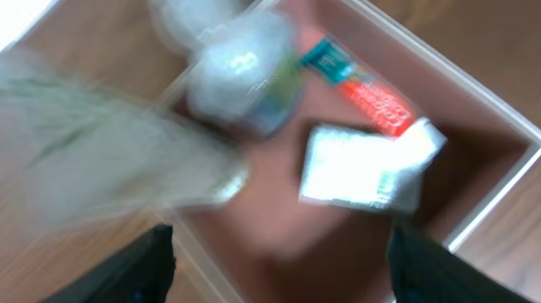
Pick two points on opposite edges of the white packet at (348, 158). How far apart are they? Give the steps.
True size ≈ 9.0 cm
Endpoints: (305, 153), (426, 168)
Size in the image = √((426 - 305)² + (168 - 153)²) = 122 px
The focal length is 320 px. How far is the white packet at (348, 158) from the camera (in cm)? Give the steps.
Distance from the camera = focal length · true size / size in the image = 320 · 9.0 / 122 = 23.6 cm
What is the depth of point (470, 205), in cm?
18.3
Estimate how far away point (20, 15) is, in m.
0.374
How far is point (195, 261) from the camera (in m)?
0.197
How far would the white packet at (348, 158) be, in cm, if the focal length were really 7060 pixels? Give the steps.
Distance from the camera = focal length · true size / size in the image = 7060 · 9.0 / 122 = 520.8 cm
